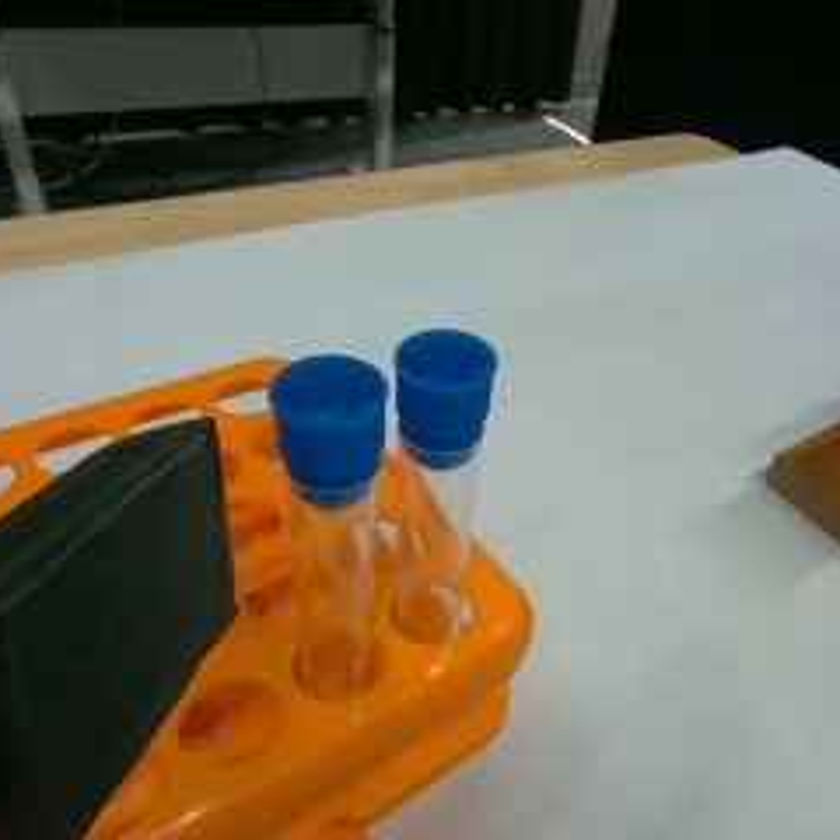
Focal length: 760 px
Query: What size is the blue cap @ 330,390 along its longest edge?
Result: ~2.2 cm
